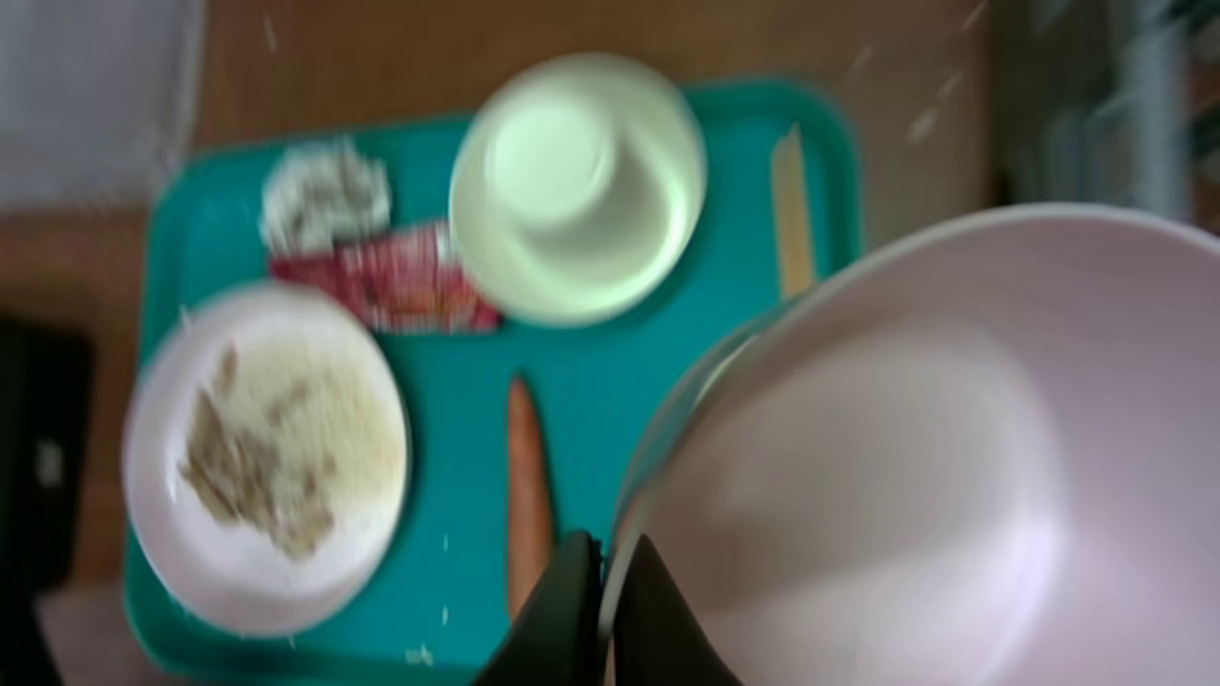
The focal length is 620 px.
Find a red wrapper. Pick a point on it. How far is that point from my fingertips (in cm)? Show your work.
Where the fingertips would meet: at (603, 567), depth ≈ 9.5 cm
Red wrapper: at (391, 275), depth ≈ 33.4 cm
Forward = object depth - fingertip depth = 33.4 - 9.5 = 23.9 cm
Right of the fingertips ≈ -11.5 cm
Down from the fingertips ≈ -7.0 cm
Distance = √(forward² + right² + down²) = √(23.9² + (-11.5)² + (-7.0)²) = 27.4 cm
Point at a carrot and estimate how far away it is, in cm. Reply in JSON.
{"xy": [530, 524], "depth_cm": 29.5}
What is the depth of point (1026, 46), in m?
0.26
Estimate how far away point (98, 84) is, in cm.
41.6
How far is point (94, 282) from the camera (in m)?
0.41
